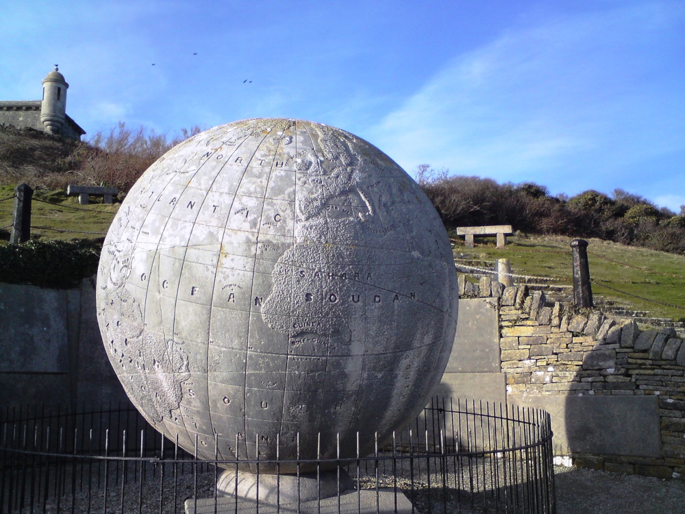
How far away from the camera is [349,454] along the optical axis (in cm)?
494

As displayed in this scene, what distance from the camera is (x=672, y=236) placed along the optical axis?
120 feet

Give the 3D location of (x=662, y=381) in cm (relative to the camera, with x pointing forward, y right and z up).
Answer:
(821, 463, -180)

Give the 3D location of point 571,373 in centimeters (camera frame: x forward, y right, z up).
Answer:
(905, 365, -185)

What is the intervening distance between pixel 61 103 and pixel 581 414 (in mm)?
43215

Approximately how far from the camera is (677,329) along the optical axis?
998cm

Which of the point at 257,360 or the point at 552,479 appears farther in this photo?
the point at 552,479

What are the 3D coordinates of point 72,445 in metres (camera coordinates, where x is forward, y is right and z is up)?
(8.77, -4.17, -2.91)

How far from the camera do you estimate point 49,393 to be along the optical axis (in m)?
8.65

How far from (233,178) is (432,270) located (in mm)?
1821

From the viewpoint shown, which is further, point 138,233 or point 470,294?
point 470,294

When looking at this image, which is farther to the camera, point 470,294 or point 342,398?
point 470,294

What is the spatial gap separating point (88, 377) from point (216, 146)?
5.69 m

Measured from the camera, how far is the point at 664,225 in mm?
38906

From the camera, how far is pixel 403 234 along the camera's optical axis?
4.66m

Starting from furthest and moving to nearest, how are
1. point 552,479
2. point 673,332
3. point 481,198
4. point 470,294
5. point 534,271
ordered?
point 481,198, point 534,271, point 470,294, point 673,332, point 552,479

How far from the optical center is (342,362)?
4.32m

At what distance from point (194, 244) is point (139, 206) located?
0.87 m

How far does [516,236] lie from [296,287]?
98.5 ft

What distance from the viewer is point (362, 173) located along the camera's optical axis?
4824 millimetres

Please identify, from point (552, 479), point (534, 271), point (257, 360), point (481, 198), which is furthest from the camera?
point (481, 198)

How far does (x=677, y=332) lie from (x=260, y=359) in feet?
27.6

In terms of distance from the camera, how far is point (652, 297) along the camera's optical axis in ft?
51.0
